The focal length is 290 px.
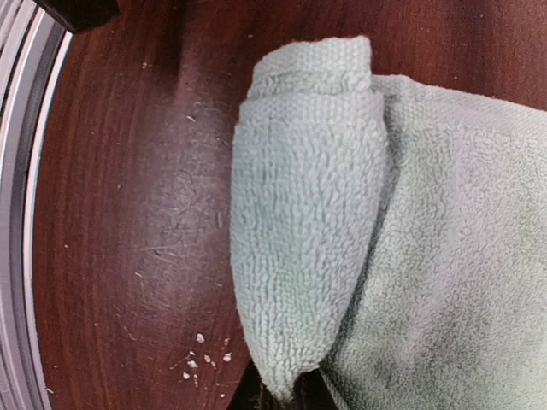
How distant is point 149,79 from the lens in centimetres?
10.0

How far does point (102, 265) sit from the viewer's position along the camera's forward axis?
0.11 meters

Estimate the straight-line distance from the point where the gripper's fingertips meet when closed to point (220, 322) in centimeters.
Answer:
2.7

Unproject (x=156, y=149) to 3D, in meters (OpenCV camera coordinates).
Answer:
(-0.045, -0.020, 0.101)

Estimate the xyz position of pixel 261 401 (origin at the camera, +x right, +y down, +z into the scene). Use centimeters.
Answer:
(-0.4, 5.0, 6.1)

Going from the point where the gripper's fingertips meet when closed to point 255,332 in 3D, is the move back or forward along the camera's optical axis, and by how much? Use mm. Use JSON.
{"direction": "back", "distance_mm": 28}

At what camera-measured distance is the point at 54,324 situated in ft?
0.38

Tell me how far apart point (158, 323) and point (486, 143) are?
142 mm

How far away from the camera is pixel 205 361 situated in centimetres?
10.5

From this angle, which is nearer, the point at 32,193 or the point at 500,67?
the point at 500,67

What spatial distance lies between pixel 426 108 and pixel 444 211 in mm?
33

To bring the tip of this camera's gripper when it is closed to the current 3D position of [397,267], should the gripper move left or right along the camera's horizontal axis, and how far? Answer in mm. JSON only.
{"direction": "right", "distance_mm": 35}

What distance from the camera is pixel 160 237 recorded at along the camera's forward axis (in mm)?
103

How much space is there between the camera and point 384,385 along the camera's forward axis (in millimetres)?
84

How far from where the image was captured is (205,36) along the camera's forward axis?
96 millimetres

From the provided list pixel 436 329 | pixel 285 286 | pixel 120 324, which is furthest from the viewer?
pixel 120 324

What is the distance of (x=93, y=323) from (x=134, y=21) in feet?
0.46

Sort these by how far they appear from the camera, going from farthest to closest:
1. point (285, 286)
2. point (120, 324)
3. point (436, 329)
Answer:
point (120, 324) → point (436, 329) → point (285, 286)

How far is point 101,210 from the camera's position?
106mm

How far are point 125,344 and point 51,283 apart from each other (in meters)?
0.05

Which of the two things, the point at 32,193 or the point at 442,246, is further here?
the point at 32,193

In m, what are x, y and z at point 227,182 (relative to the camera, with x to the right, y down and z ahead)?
(-0.017, -0.007, 0.098)

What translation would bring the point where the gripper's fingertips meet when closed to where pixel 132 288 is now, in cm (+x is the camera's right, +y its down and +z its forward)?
(-6.2, -1.9, 1.4)

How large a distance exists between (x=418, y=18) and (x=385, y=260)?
9.0 cm

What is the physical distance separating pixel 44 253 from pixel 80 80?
86mm

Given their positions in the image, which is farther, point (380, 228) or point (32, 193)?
point (32, 193)

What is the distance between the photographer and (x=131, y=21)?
99mm
